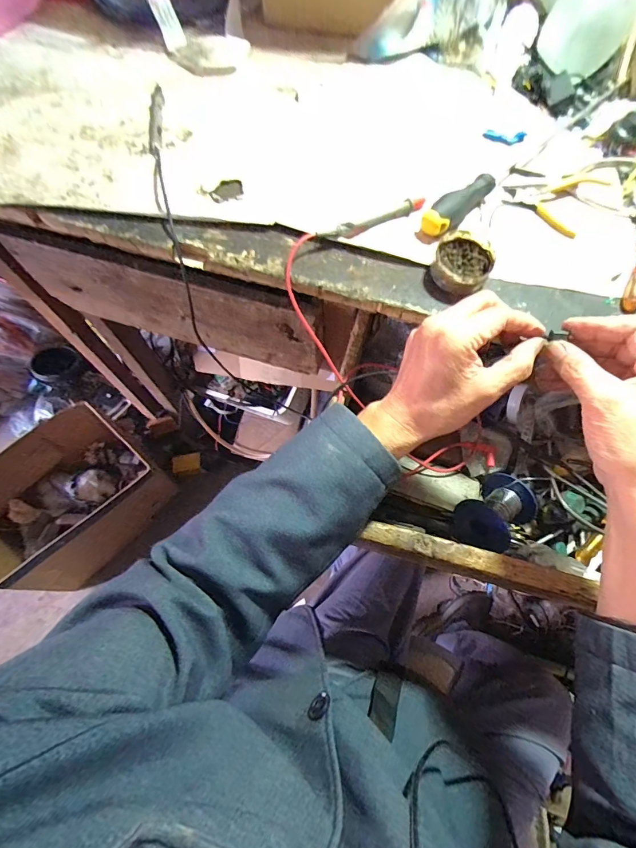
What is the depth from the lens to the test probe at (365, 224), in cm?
38.0
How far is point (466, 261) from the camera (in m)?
0.35
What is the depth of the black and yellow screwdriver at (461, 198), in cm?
42.8
